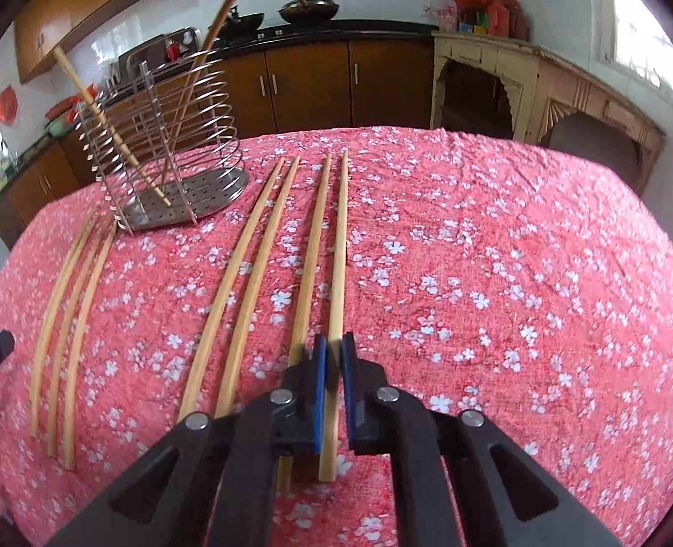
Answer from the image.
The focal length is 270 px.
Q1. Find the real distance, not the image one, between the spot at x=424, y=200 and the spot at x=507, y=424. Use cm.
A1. Roughly 16.6 centimetres.

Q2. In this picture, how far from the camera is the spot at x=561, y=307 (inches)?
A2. The depth is 5.1 inches.

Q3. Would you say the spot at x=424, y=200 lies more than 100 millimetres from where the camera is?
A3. yes

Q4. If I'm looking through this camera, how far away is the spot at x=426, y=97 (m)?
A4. Depth: 1.075 metres.

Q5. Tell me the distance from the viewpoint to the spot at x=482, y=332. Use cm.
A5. 12.6 centimetres.

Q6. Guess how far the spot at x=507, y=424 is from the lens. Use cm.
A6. I'd estimate 9.3 centimetres.

